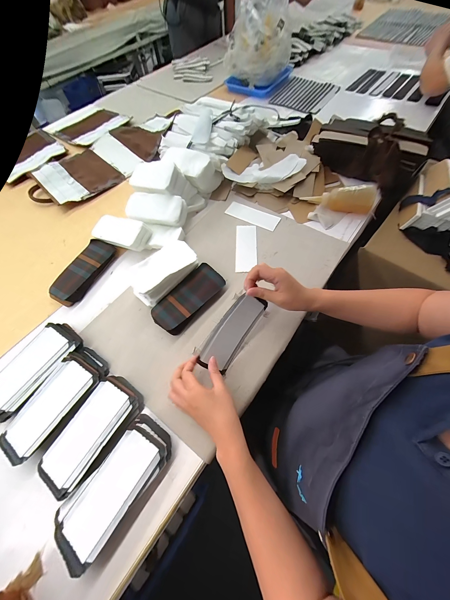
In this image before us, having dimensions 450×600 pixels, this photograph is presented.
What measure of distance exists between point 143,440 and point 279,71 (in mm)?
1303

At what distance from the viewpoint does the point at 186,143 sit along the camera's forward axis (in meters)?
0.65

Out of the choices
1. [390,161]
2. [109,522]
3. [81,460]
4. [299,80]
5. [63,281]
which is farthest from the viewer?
[299,80]

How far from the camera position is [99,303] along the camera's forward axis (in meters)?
0.50

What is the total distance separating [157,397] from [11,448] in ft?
0.78

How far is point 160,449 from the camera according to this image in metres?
0.34

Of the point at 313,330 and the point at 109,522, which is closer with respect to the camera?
the point at 109,522

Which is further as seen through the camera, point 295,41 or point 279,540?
point 295,41

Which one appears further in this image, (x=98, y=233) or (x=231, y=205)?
(x=231, y=205)

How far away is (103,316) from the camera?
491 mm

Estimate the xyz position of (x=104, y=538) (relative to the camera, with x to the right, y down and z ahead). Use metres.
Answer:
(-0.167, 0.328, 0.299)

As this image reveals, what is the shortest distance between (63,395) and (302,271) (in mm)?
544

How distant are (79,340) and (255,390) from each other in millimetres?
366

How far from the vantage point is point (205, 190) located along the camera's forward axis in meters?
0.61

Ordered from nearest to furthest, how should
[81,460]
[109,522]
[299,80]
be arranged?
[109,522] → [81,460] → [299,80]

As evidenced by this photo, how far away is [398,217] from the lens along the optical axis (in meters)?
0.59

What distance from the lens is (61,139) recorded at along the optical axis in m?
0.80

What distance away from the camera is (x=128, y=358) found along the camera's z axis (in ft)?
1.45

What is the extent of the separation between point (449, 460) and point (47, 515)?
0.52m

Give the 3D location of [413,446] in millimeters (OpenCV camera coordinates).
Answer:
(160, 124, 184)

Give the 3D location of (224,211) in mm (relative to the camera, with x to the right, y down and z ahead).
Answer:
(-1, -249, 611)

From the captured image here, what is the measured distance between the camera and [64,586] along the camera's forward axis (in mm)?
294

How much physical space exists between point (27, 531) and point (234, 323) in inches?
18.42
